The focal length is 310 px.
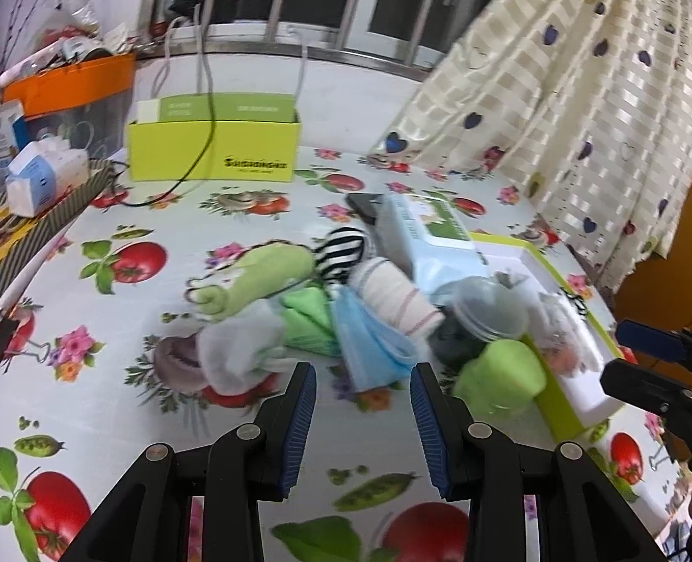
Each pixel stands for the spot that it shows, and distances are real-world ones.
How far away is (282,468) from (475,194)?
65.6 centimetres

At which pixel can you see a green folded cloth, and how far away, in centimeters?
[312, 325], 24.7 centimeters

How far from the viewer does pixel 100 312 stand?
21.5cm

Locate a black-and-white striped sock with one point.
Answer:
(345, 251)

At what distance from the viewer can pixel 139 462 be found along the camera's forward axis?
0.058 metres

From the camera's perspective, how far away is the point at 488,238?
0.399 meters

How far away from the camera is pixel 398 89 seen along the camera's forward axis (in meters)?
0.543

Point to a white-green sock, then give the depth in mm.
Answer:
[240,348], 179 mm

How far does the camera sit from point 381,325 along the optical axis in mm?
226

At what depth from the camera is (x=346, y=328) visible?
8.81 inches

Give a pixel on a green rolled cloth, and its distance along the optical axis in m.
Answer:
[256,276], 0.219 m

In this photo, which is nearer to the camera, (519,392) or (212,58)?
(519,392)

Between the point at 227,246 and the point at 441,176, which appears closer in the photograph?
the point at 227,246

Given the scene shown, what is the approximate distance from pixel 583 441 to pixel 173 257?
0.447 m

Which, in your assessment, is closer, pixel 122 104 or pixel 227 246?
pixel 227 246

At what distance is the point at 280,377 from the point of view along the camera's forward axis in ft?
0.705

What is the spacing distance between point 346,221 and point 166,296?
0.799 feet

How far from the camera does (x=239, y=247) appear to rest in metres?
0.320

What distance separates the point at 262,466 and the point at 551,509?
0.074 m

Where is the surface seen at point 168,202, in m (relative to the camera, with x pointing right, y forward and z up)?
(-0.239, 0.364, 0.107)

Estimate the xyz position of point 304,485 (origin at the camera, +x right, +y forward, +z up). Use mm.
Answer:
(-26, 159, -123)

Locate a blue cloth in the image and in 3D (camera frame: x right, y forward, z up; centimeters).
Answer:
[368, 343], at (1.5, 21.5, -4.3)
